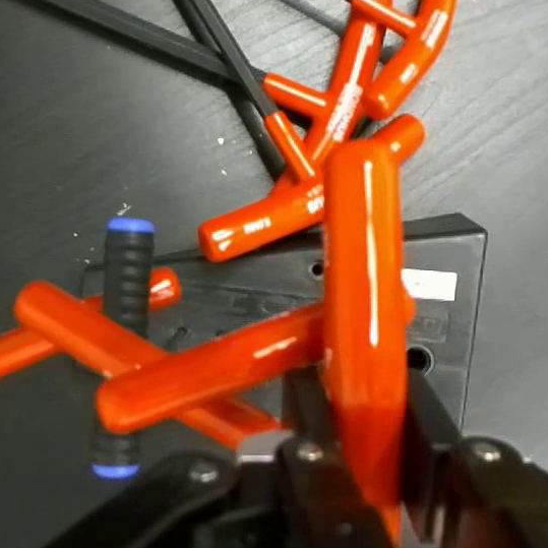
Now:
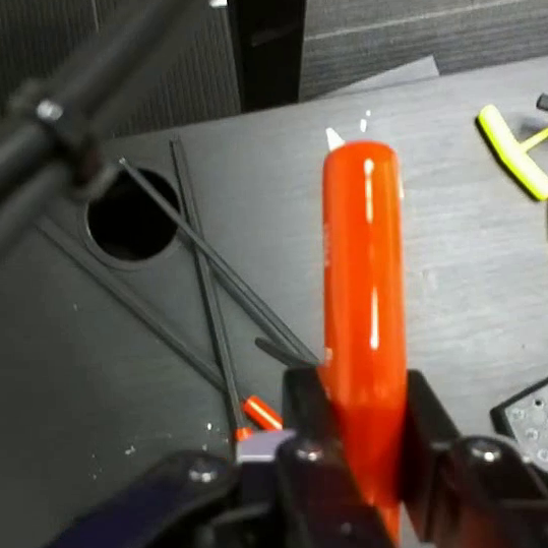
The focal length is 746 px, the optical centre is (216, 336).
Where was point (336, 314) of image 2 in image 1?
moved
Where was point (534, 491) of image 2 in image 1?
on the gripper
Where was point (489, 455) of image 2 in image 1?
on the gripper
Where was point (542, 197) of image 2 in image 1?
out of view
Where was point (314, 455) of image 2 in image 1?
on the gripper
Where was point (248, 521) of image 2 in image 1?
on the gripper
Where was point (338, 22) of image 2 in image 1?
out of view
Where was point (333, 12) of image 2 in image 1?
out of view
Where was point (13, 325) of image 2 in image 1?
out of view
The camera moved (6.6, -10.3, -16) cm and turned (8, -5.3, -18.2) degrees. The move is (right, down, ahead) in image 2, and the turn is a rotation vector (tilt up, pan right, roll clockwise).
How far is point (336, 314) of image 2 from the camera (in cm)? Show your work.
Same point in image 1: it moved, so can't triangulate
Depth by eye ~ 15.3 cm
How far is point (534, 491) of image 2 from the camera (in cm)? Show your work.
Same point in image 1: it moves with the camera, so can't triangulate
Depth by eye ~ 11.2 cm
